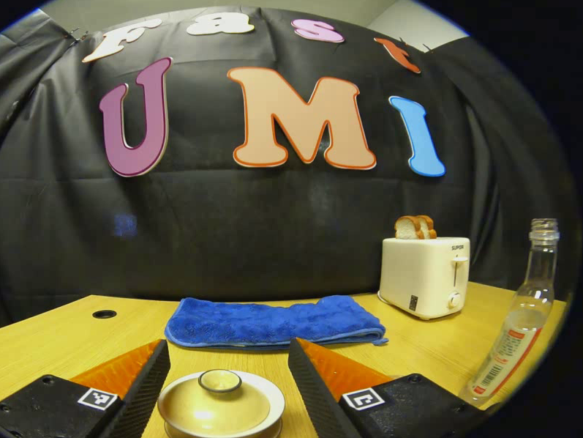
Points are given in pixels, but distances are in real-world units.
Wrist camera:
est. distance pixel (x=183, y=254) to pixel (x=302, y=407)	42 cm
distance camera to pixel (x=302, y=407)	15 cm
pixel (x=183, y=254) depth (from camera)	46 cm
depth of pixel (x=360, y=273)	53 cm
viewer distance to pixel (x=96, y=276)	41 cm
